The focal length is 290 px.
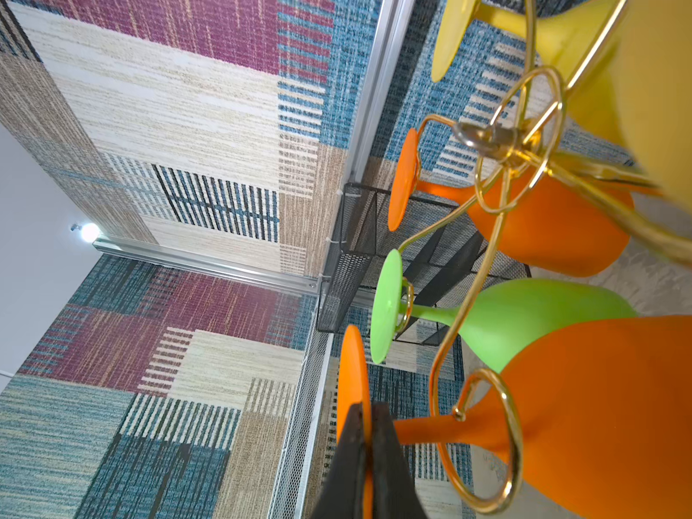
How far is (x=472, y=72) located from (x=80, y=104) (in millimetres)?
553

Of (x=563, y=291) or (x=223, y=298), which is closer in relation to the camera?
(x=563, y=291)

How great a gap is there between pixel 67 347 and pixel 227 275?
0.330 meters

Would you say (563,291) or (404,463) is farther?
(563,291)

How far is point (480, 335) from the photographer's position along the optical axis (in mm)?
193

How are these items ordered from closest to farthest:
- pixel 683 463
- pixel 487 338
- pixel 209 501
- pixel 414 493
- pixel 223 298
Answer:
1. pixel 414 493
2. pixel 683 463
3. pixel 487 338
4. pixel 209 501
5. pixel 223 298

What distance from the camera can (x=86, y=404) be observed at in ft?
2.011

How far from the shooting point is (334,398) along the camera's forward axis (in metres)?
0.693

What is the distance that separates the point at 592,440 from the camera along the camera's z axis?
9.4 centimetres

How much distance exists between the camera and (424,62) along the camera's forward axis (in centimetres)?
35.4

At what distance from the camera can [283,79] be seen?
0.388 metres

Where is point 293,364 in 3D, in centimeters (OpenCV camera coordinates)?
(-12.4, 23.7, 72.0)

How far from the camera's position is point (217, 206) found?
0.607 meters

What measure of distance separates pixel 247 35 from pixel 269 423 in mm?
653

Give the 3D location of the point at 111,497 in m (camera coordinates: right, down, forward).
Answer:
(-0.411, 0.393, 0.552)

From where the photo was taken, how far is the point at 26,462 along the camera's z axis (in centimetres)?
55.7

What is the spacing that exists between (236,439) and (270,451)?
2.90 inches

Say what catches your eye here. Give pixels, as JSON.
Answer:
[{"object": "orange wine glass", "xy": [630, 405]}]
